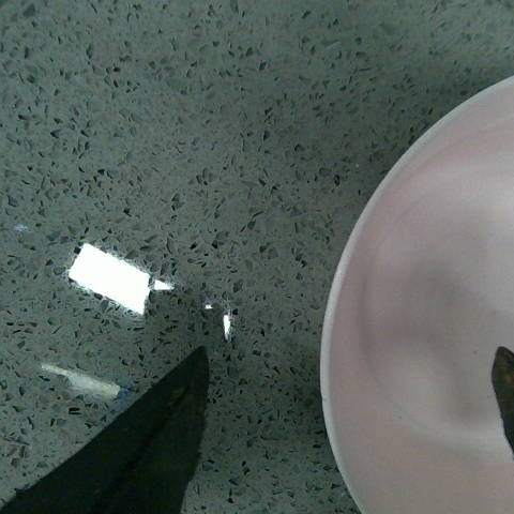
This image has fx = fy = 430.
Relative to my fingers, the bowl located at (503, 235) is on my right.
Measured along the approach axis, the fingertips are short of the bowl by 3.7 cm.
For the fingers to point right at the bowl, the wrist-cam view says move up.
